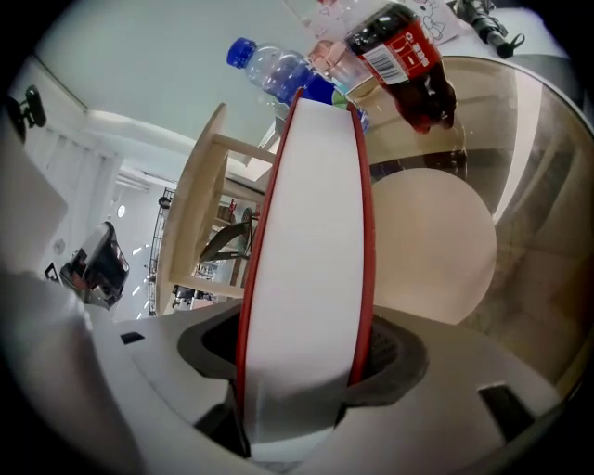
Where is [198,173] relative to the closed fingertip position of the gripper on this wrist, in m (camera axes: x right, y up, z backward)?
(-0.313, 0.244, -0.277)

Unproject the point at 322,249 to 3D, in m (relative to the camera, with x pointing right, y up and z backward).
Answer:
(0.012, -0.008, -0.064)

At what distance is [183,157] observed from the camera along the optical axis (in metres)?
1.01

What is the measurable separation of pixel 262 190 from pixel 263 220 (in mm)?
1703

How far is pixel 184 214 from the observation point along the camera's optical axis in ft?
1.23

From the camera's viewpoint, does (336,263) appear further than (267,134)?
No

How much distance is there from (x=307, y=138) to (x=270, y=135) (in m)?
1.01

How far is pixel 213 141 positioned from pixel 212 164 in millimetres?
83

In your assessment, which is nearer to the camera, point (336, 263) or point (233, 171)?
point (336, 263)

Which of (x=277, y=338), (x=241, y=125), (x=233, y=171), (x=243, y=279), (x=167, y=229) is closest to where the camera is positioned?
(x=277, y=338)

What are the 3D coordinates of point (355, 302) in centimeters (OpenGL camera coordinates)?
(2.8, -3.3, -6.0)

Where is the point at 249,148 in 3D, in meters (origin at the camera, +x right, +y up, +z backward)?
(-0.199, 0.353, -0.525)

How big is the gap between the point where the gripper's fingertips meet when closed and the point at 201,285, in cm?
54.2

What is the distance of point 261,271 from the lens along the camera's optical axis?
62 millimetres

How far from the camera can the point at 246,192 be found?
65.83 inches

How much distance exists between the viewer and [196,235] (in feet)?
1.41

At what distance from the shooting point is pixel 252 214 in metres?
1.03

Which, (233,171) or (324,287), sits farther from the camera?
(233,171)

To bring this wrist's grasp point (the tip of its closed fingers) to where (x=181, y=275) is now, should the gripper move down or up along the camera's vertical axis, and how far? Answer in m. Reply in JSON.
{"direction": "down", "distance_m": 0.095}

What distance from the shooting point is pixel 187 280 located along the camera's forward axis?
42.6cm

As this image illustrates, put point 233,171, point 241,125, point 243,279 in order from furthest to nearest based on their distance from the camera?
1. point 243,279
2. point 233,171
3. point 241,125

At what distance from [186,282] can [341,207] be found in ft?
1.94

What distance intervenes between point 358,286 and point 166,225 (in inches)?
18.38

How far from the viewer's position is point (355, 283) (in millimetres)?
62

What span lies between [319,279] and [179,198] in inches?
18.40

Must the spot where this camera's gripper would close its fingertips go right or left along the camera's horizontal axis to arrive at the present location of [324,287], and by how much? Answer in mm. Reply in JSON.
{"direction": "right", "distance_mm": 20}

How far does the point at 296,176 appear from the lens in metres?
0.07
